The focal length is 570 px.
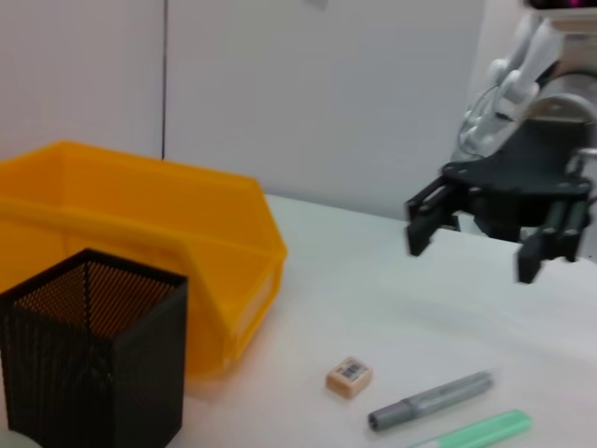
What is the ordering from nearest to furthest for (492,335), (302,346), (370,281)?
(302,346) → (492,335) → (370,281)

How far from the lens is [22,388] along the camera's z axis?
0.297m

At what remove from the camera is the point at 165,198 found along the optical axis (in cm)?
49.2

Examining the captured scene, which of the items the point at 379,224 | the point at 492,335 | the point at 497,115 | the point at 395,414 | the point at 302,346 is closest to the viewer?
the point at 395,414

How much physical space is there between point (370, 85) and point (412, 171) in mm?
129

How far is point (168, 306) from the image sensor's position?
12.18 inches

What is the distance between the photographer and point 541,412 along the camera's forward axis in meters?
0.426

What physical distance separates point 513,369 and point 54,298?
35.9cm

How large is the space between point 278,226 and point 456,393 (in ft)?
1.112

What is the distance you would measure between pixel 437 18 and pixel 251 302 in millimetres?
472

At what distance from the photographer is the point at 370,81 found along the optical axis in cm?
74.0

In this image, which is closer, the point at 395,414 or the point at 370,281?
the point at 395,414

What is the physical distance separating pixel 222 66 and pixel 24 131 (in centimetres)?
30.1

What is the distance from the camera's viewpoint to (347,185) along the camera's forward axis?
0.793 meters

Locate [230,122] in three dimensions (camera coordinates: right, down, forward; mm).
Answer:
(-85, -145, 790)

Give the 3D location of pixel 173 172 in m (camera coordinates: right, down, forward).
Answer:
(-0.101, -0.046, 0.485)

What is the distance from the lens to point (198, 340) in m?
0.381

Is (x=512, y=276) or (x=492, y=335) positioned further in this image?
(x=512, y=276)

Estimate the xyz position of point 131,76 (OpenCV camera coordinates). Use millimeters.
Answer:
(-199, -187, 708)

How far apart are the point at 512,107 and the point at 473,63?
118.1 centimetres

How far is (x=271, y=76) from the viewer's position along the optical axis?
759 millimetres

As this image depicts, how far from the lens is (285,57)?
0.748 m
